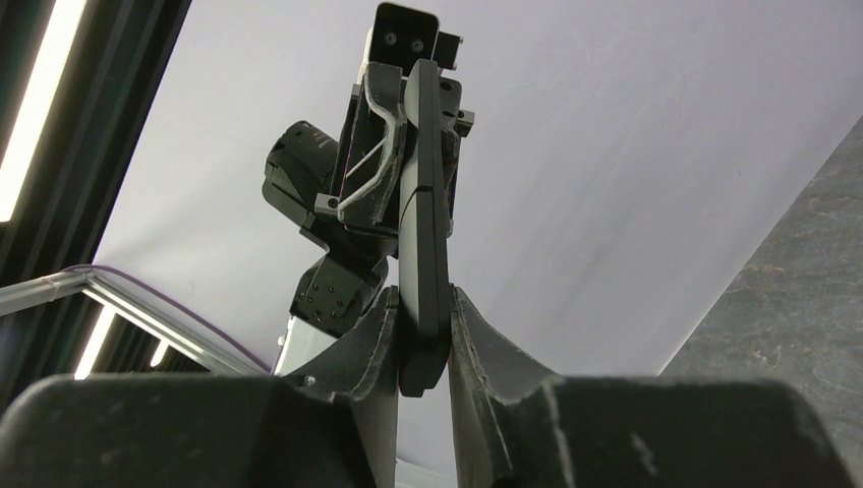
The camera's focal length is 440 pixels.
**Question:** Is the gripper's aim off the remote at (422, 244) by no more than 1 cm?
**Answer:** Nope

